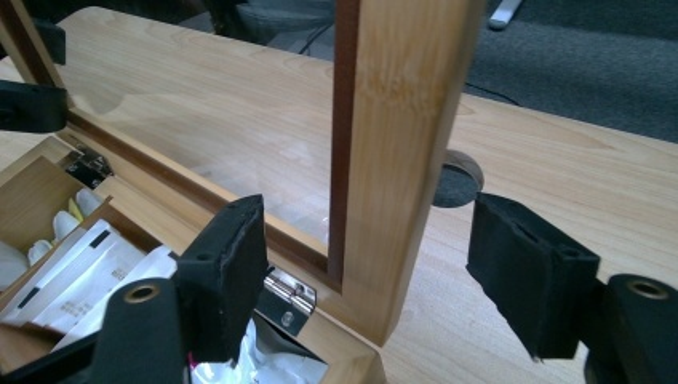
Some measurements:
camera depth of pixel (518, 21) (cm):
138.0
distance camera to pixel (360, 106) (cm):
7.1
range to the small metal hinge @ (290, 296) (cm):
13.2
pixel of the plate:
can't see any plate
